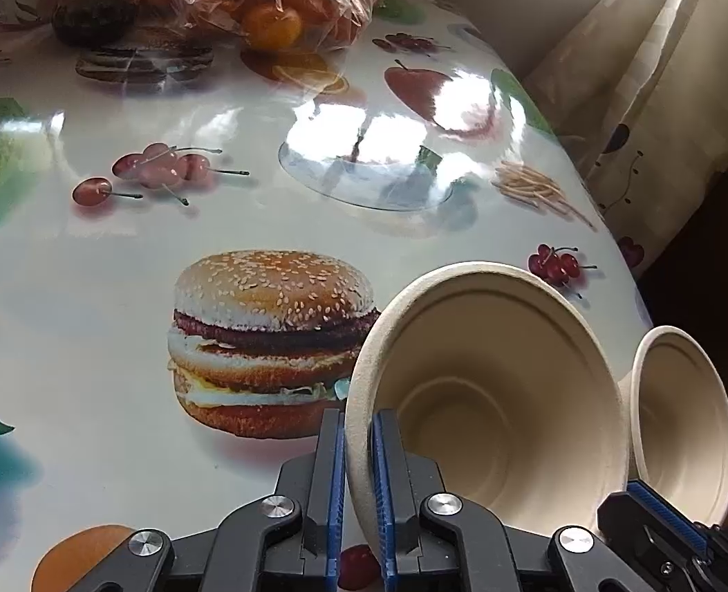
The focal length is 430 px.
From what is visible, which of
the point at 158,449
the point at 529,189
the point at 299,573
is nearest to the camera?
the point at 299,573

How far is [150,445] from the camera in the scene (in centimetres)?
13.0

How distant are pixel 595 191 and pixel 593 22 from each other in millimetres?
287

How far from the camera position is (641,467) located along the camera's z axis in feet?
0.495

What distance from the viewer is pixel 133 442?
12.7cm

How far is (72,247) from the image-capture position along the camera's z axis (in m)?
0.148

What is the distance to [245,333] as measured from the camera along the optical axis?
16.4 centimetres

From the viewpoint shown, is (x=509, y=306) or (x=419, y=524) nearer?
(x=419, y=524)

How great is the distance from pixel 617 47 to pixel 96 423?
0.698 m

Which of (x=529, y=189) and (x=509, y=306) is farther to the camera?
(x=529, y=189)

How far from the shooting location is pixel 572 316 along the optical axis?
0.166m

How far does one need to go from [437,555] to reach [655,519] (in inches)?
4.21

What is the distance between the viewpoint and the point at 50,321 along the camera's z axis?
132 millimetres

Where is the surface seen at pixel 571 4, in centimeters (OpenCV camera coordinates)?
(31.4, -44.3, 47.5)

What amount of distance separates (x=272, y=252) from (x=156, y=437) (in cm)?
9.4

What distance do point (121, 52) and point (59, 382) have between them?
0.217 metres

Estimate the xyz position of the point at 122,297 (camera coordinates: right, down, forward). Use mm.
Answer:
(-96, 0, 150)

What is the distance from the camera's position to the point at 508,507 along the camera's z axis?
0.161 meters

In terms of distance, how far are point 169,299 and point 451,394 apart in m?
0.125

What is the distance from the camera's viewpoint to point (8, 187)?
0.145 meters

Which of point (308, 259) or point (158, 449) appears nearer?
point (158, 449)

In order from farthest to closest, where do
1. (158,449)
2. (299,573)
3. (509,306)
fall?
(509,306), (158,449), (299,573)

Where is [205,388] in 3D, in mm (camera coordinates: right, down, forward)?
(-59, 34, 148)
